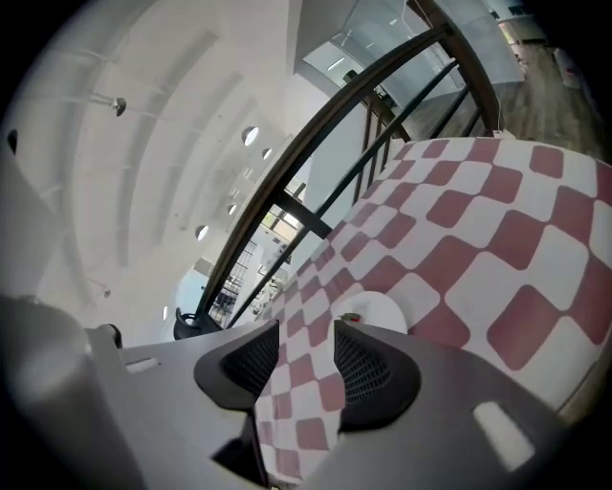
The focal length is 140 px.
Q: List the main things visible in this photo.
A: Gripper, checkered cloth, white plate, dark railing
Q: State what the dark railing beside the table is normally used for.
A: It is normally used as a barrier to keep people from falling or crossing over.
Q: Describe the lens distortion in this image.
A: Strong fisheye curve with dark corners
Q: Who is nearer to the camera, the plate near (382, 308) or the surface at (204, 300)?
A: the plate near (382, 308)
